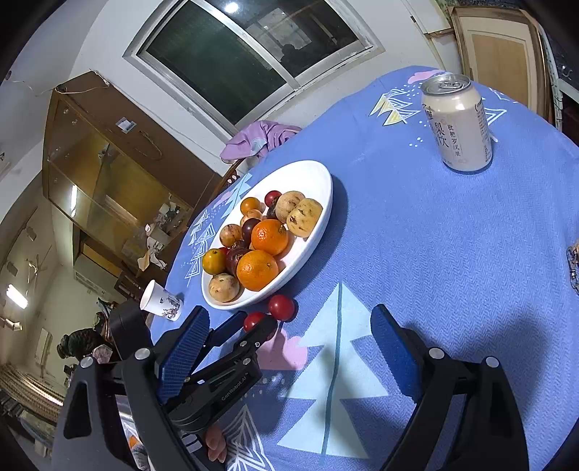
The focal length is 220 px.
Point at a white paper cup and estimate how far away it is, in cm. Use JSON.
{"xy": [157, 301], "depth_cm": 39.2}
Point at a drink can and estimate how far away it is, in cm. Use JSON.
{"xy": [453, 105], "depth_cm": 12.0}
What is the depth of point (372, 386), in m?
0.136
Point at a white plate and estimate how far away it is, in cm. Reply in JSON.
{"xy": [308, 177], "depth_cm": 32.6}
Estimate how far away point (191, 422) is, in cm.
10.8
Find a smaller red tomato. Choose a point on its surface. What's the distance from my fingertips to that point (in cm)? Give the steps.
Where the fingertips would meet: pixel (292, 308), depth ≈ 12.9 cm
Smaller red tomato: pixel (282, 308), depth ≈ 22.0 cm
Ahead = object depth - fingertip depth = 22.0 - 12.9 = 9.1 cm
Right of the fingertips ≈ -1.0 cm
Down from the fingertips ≈ 2.5 cm
Straight-line distance = sqrt(ahead^2 + right^2 + down^2) = sqrt(9.1^2 + (-1.0)^2 + 2.5^2) = 9.5 cm
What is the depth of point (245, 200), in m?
0.385
